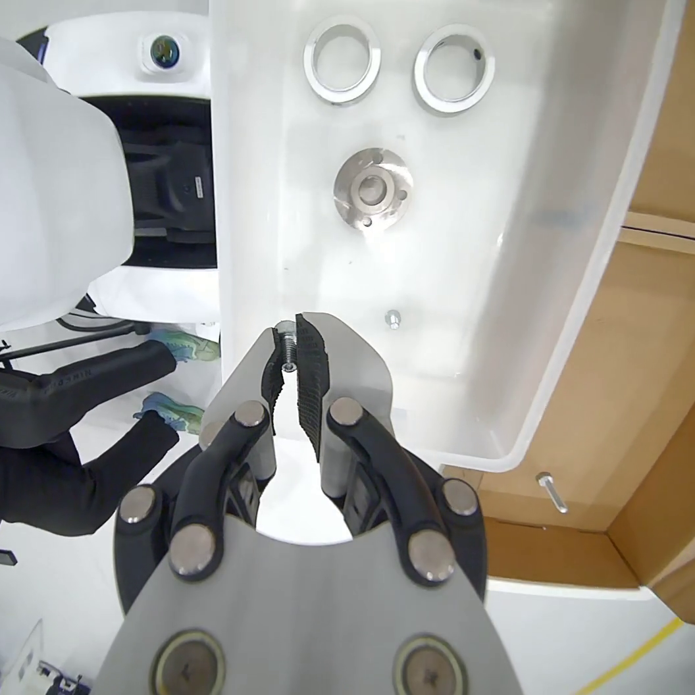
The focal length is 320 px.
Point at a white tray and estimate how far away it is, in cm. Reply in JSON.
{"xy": [484, 262], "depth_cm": 23.6}
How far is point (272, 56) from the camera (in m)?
0.20
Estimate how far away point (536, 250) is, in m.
0.19
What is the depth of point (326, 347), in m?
0.11
